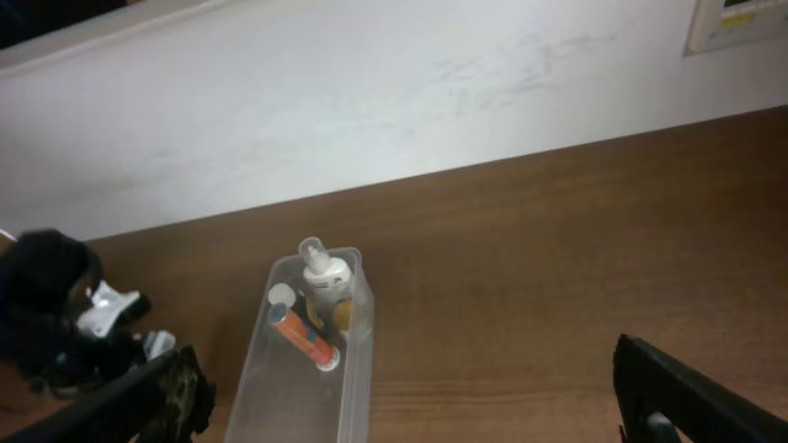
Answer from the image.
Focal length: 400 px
depth at the white bottle located at 326,271 ... 526 mm
gripper opening for the white bottle located at 326,271 ... 55 mm
